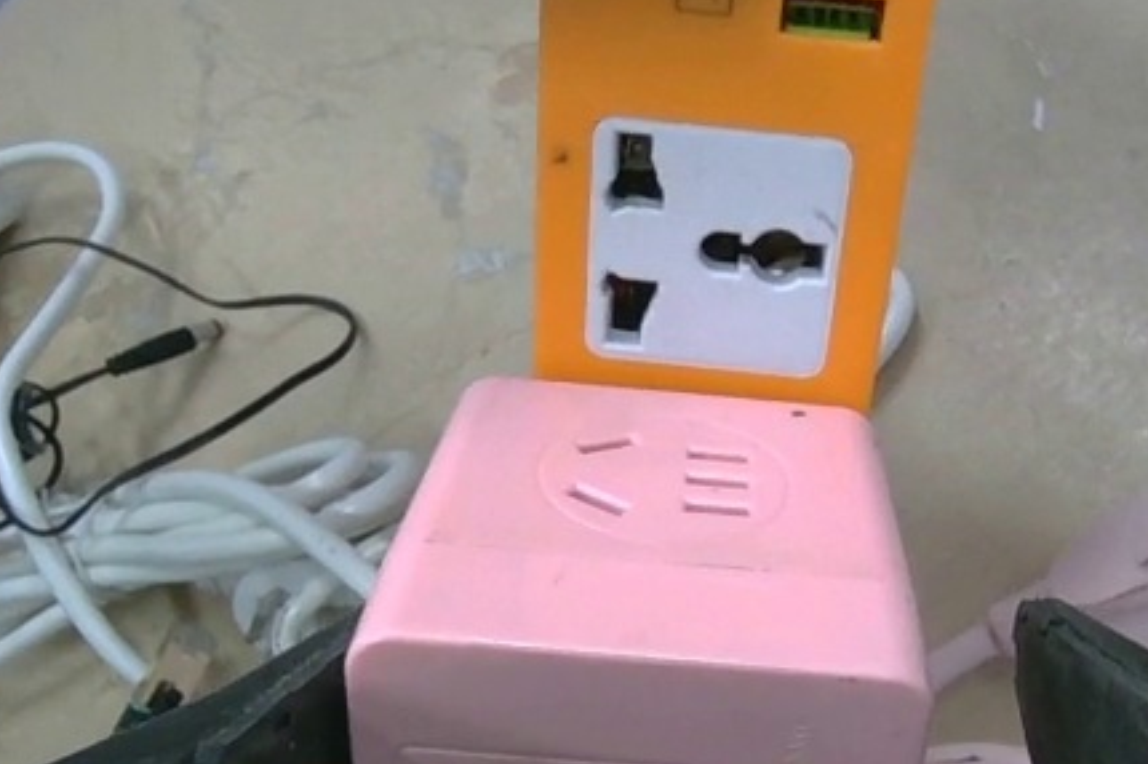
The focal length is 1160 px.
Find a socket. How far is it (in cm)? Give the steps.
Location: (719, 215)
Endpoints: (592, 236), (839, 259)
Apparent span = √((839 − 592)² + (259 − 236)²) = 248 px
True span ≈ 3.2 cm
Distance = focal length × true span / apparent span = 1160 × 3.2 / 248 = 15.0 cm
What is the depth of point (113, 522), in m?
0.311
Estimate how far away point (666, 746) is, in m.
0.113
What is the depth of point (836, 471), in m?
0.142
